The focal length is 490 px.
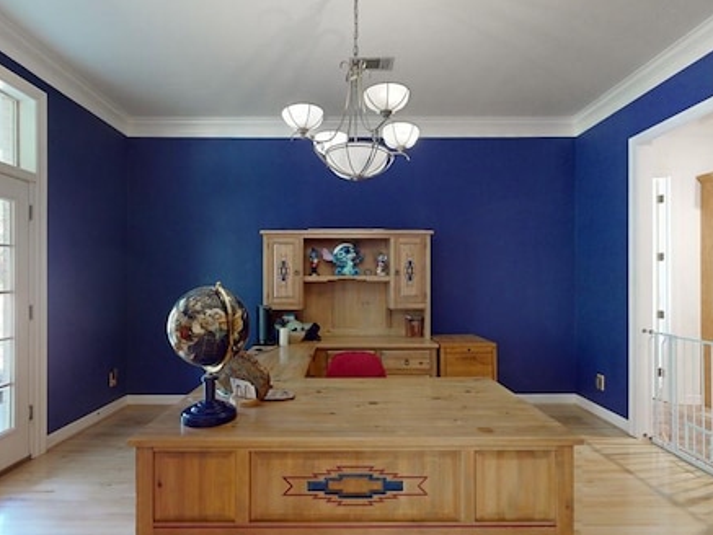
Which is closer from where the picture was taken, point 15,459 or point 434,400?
point 434,400

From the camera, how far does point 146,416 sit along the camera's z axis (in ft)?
14.3

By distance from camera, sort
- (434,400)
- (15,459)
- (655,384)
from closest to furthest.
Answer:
(434,400)
(15,459)
(655,384)

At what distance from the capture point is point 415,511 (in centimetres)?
158

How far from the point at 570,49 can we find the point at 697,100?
869 mm

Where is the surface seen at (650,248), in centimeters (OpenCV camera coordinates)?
(230, -14, 377)

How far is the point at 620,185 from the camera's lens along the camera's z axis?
398cm

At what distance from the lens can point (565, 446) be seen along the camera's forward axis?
1570mm

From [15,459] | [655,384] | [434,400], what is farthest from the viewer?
[655,384]

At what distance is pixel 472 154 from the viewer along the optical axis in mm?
4809

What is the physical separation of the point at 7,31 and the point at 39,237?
51.5 inches

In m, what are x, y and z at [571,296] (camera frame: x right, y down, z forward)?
(2.14, 0.29, 4.78)

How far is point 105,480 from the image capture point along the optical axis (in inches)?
117

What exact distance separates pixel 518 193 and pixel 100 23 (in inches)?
146

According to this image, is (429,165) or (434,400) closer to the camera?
(434,400)

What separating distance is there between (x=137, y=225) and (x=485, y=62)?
350 cm

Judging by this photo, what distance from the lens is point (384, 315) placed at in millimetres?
4795

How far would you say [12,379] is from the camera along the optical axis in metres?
3.21

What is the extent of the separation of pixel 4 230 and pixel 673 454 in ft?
15.8

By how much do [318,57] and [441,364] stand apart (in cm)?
265

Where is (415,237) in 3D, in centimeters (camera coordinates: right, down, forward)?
(55, -28, 451)

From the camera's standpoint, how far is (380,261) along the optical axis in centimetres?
464

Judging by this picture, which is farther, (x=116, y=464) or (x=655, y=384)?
(x=655, y=384)
